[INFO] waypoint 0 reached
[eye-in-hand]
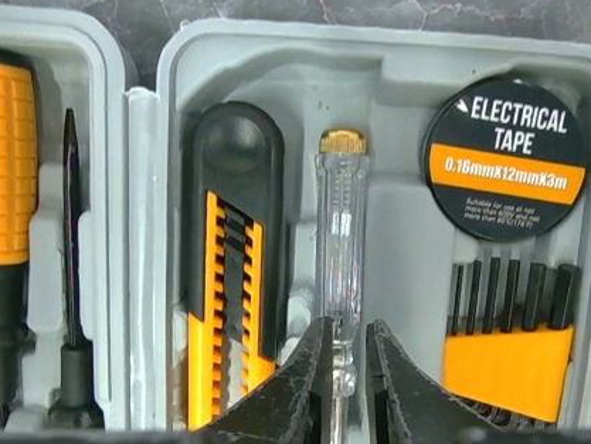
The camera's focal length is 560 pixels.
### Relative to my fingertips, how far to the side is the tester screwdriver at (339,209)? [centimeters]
Left by 0.2 cm

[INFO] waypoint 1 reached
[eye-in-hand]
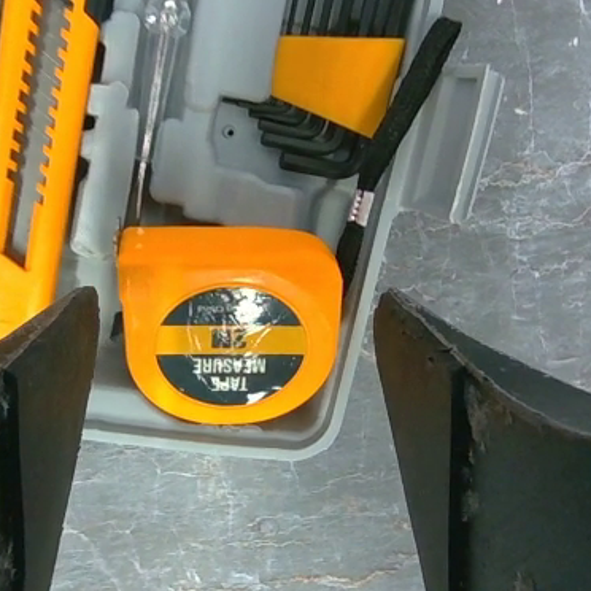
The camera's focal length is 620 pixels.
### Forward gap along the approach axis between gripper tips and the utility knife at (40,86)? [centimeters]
About 5.0 cm

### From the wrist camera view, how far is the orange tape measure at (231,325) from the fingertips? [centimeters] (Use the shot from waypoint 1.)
About 1.4 cm

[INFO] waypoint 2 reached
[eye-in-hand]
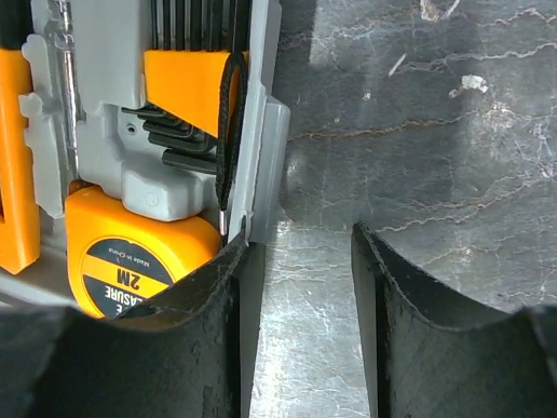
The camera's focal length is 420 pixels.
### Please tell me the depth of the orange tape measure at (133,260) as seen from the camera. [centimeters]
About 14.7 cm

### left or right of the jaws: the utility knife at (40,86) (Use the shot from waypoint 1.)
Left

